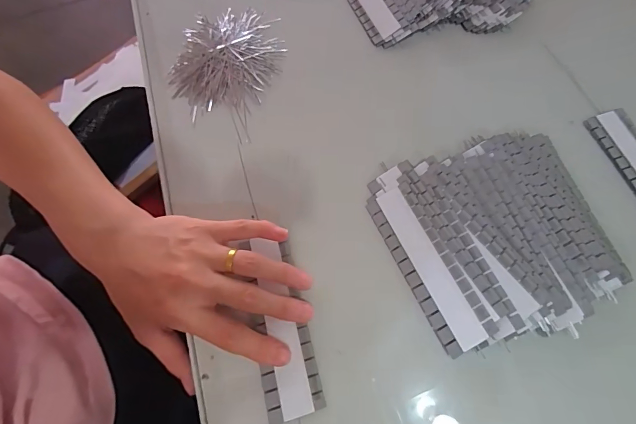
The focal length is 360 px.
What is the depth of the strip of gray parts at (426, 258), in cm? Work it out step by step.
Endpoints: (373, 180), (467, 350)
True size ≈ 14.9 cm
Apparent size = √((467 - 373)² + (350 - 180)²) = 194 px
Depth = focal length × true size / apparent size = 360 × 14.9 / 194 = 27.6 cm
